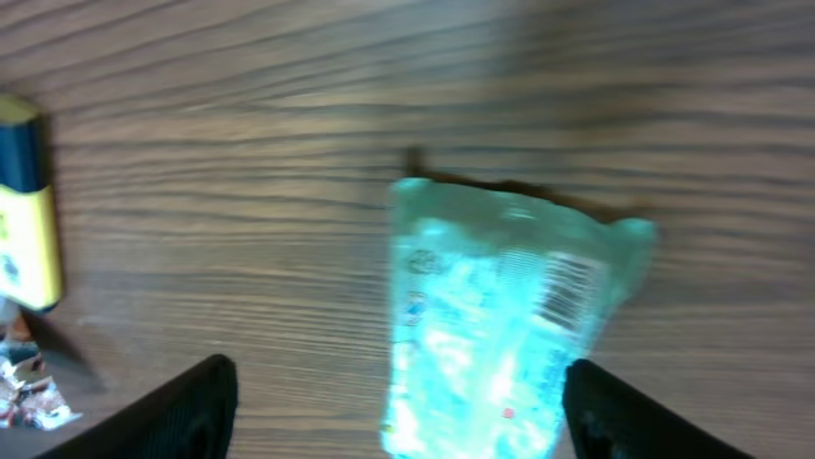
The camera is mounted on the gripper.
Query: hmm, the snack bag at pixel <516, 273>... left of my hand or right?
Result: Right
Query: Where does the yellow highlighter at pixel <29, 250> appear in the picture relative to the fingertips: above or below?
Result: Above
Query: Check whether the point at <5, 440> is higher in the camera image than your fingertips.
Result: No
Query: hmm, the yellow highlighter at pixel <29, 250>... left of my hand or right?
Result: Left
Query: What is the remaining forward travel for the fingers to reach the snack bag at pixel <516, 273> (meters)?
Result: 0.04 meters
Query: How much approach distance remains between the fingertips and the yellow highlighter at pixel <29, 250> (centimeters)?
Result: 9 centimeters
